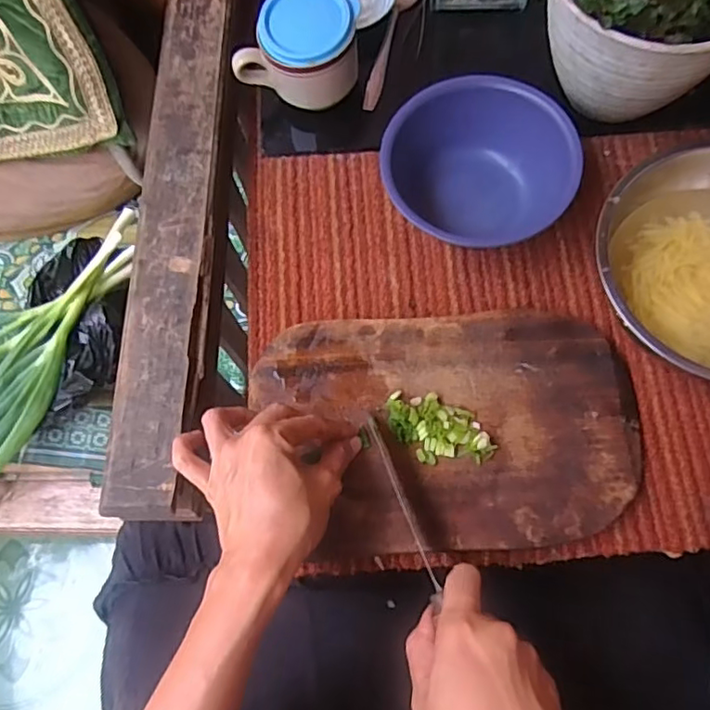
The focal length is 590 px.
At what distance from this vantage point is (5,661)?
90.9 centimetres

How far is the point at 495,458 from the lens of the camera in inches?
16.85

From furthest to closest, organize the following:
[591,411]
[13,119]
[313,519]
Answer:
1. [13,119]
2. [591,411]
3. [313,519]

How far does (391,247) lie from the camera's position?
517 mm

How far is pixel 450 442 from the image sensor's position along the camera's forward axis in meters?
0.43

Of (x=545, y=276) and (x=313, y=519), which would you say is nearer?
(x=313, y=519)

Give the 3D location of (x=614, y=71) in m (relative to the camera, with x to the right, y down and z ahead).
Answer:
(0.194, -0.210, 0.440)

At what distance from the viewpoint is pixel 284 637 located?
1.443 ft

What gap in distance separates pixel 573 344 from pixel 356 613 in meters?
0.27

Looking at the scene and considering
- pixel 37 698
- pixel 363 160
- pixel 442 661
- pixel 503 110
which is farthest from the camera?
pixel 37 698

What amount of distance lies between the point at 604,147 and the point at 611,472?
0.30m

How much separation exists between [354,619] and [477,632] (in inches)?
6.54

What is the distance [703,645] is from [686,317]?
27.2 centimetres

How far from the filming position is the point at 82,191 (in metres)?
0.74

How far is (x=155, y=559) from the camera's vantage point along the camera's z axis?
20.67 inches

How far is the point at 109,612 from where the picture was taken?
52.2 centimetres

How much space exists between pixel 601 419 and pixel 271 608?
272 millimetres

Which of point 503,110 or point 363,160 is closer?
point 503,110

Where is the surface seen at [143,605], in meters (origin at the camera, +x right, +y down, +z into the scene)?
(-0.180, 0.214, 0.502)

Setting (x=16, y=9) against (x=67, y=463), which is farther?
(x=67, y=463)

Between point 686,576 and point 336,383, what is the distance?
0.34m

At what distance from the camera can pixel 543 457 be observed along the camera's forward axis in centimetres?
42.6

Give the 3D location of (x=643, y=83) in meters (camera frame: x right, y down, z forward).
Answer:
(0.217, -0.203, 0.442)
